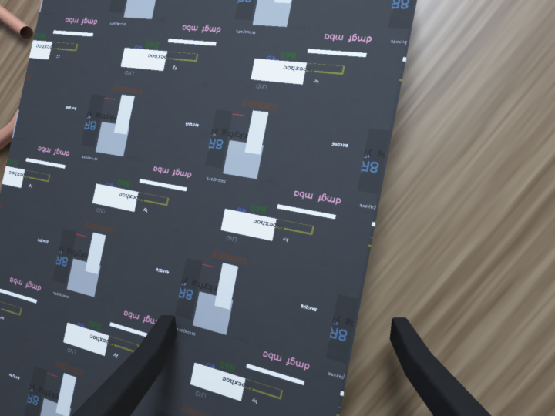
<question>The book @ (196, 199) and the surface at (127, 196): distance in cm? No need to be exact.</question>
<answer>3cm.</answer>
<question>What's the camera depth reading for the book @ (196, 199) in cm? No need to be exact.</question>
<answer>14cm.</answer>
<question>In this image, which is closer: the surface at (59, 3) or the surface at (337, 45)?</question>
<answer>The surface at (337, 45).</answer>
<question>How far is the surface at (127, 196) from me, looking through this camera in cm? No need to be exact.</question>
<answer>14cm.</answer>
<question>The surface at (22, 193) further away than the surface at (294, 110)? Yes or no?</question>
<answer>Yes.</answer>
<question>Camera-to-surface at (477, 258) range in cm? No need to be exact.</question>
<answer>14cm.</answer>
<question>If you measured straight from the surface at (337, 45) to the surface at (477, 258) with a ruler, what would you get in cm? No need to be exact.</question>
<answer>9cm.</answer>
